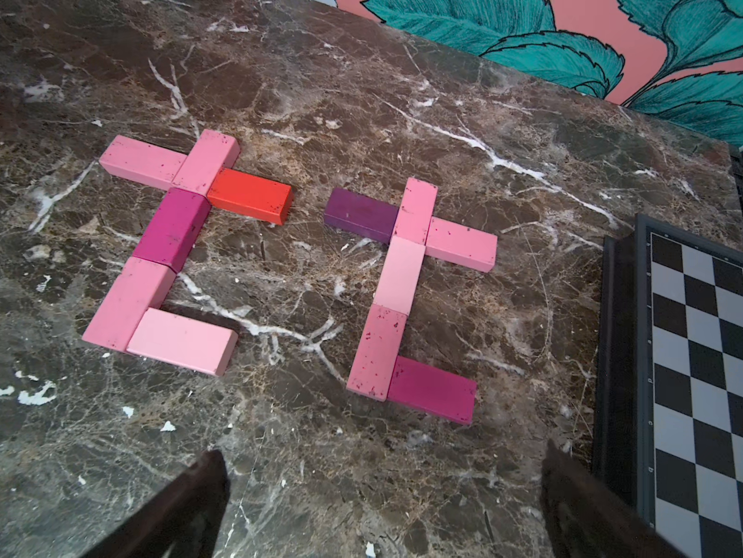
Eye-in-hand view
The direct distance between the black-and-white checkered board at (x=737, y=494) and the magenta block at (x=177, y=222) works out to 423 mm.
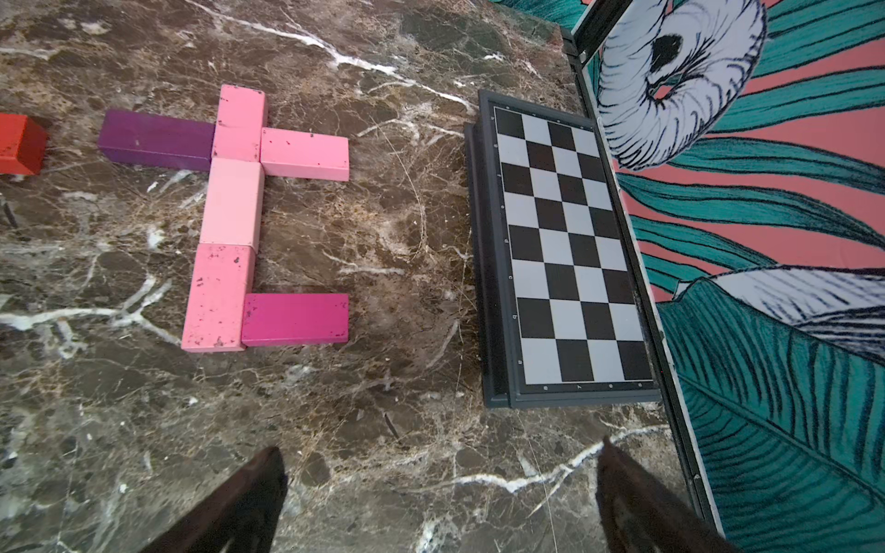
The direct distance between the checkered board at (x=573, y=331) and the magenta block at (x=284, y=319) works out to 198 mm.
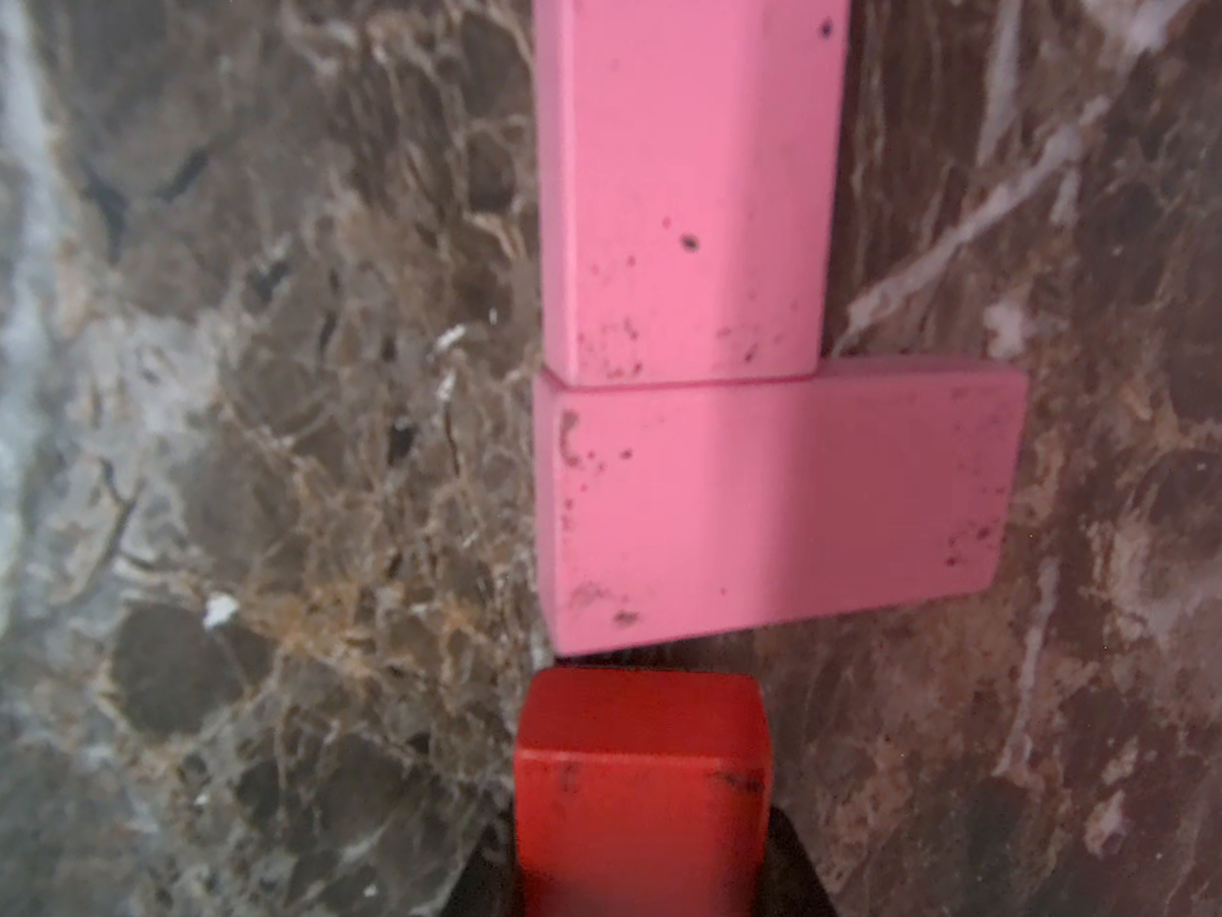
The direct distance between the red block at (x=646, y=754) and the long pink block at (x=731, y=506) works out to 28 mm.
